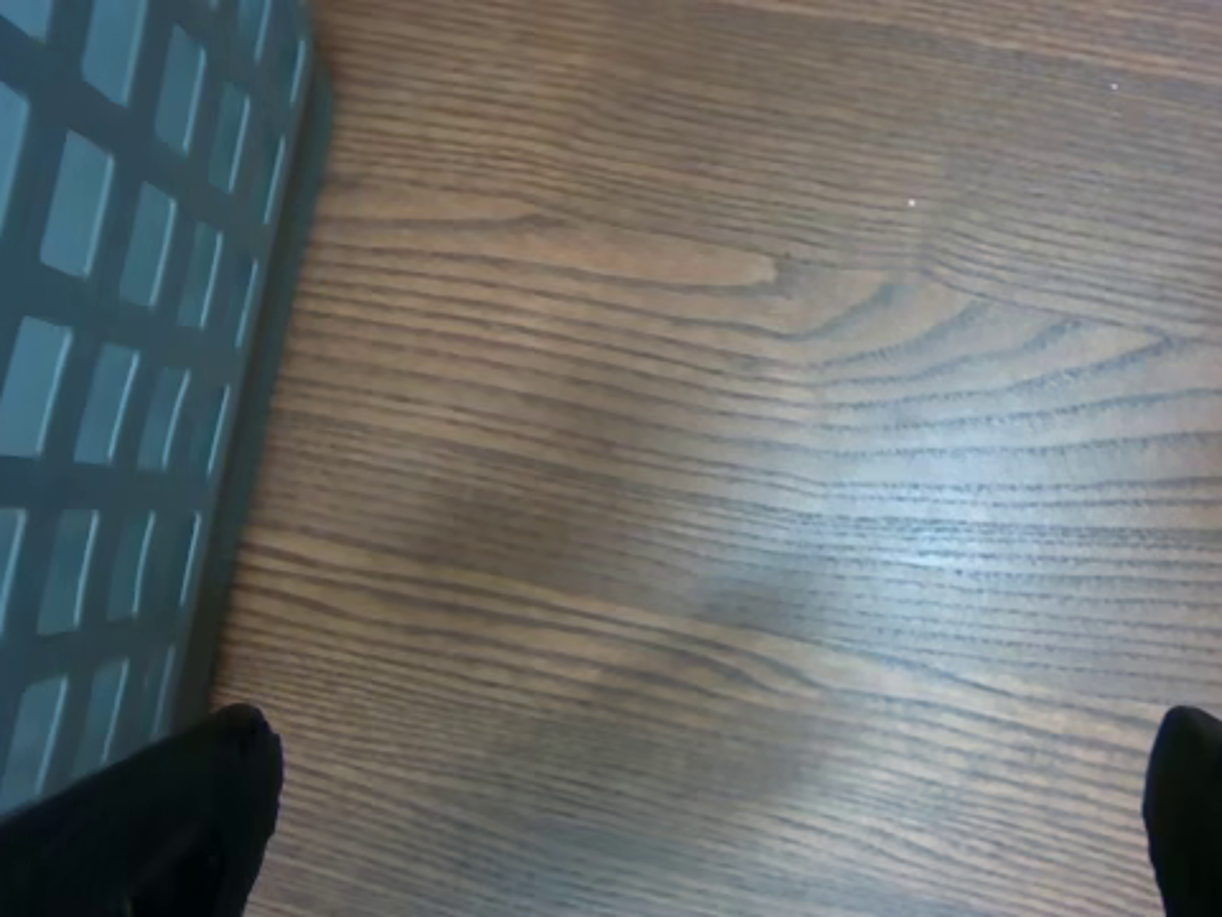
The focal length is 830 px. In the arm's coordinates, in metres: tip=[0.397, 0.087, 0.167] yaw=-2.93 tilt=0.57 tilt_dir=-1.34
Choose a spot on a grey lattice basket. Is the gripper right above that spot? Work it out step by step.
Grey lattice basket: pixel (105, 126)
Where the gripper would land: (706, 628)
Error right in the image ≈ -0.119 m
Error up in the image ≈ 0.106 m
Image right, in the arm's axes = (cos(yaw), sin(yaw)) = (cos(-2.93), sin(-2.93)) = (-0.978, -0.210)
Image up, in the arm's axes = (-sin(yaw), cos(yaw)) = (0.210, -0.978)
Move = error right · image right + error up · image up = -0.119 · (-0.978, -0.210) + 0.106 · (0.210, -0.978) = (0.139, -0.079) m
Target = tip + move = (0.397, 0.087) + (0.139, -0.079) = (0.536, 0.008) m
Length of the move = √(0.139² + (-0.079)²) = 0.160 m
Lined up (within 0.02 m)? 0.160 ≥ 0.02, so no
